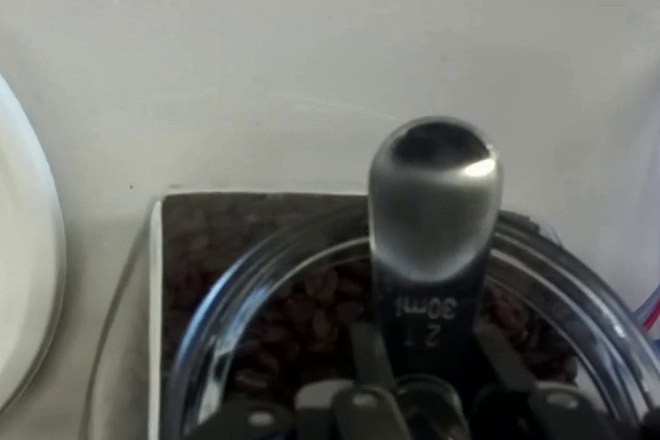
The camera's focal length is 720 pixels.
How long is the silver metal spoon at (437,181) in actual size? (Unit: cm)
6
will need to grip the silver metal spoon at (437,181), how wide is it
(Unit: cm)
3
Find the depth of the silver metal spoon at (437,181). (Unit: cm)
15
